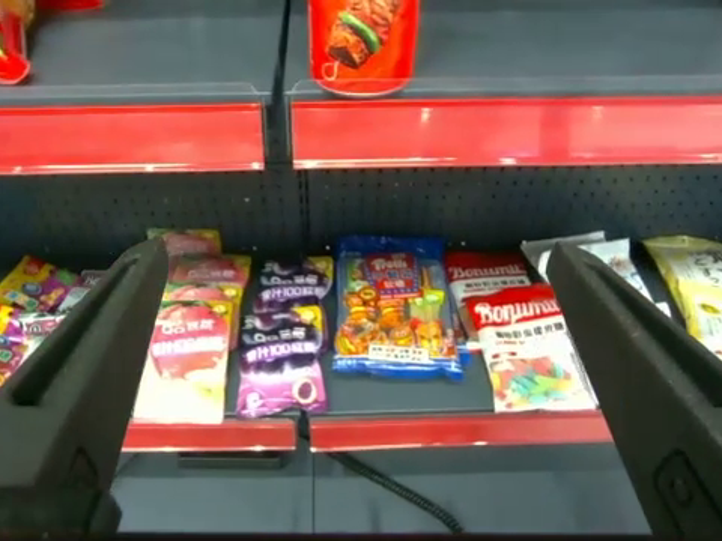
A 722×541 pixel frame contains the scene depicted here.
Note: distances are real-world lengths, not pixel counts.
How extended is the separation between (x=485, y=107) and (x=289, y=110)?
0.117 m

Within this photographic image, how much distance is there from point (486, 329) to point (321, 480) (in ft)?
1.561

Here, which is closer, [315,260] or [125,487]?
[315,260]

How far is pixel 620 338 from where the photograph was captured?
0.333 ft

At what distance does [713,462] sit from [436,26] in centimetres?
36.9

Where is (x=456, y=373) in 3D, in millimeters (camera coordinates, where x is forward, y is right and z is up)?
(622, 117, -128)

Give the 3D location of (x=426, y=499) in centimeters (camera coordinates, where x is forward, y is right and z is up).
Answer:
(91.4, 11.9, -42.2)

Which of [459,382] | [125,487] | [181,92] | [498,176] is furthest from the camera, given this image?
[125,487]

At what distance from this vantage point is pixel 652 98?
0.310 m

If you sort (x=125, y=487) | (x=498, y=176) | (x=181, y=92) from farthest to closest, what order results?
(x=125, y=487) → (x=498, y=176) → (x=181, y=92)

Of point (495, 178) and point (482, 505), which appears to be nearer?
point (495, 178)

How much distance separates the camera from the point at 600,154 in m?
0.321

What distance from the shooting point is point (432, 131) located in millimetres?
306

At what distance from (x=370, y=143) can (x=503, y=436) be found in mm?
455

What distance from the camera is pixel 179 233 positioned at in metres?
0.746

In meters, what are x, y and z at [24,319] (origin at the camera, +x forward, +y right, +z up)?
(0.627, -0.447, -0.065)

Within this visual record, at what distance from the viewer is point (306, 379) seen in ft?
2.002

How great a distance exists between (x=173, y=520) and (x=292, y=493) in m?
0.215

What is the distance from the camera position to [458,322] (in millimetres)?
685

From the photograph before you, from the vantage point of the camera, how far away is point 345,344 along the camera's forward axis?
0.631 m

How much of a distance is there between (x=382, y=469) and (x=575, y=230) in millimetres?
547

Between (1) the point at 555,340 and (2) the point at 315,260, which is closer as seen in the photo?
(1) the point at 555,340

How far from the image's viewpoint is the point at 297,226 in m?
0.745
